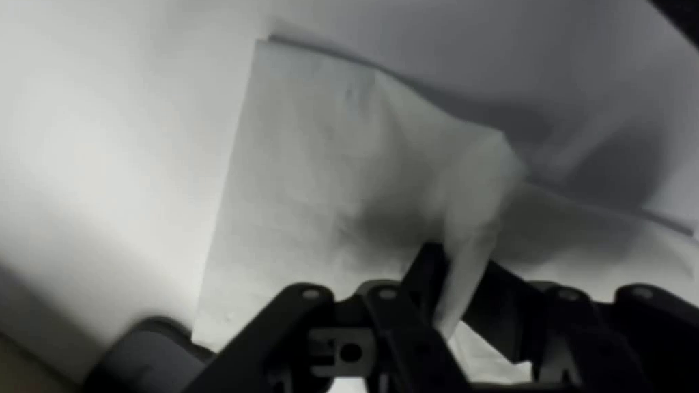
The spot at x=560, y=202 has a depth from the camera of 0.156 meters.
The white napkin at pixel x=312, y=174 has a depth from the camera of 0.158 meters.
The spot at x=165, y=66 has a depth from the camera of 0.147 meters.
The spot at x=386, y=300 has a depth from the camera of 0.123 meters.
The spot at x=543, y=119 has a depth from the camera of 0.150 meters.
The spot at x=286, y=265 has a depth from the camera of 0.169 meters.
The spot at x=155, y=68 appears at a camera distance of 0.147 meters.
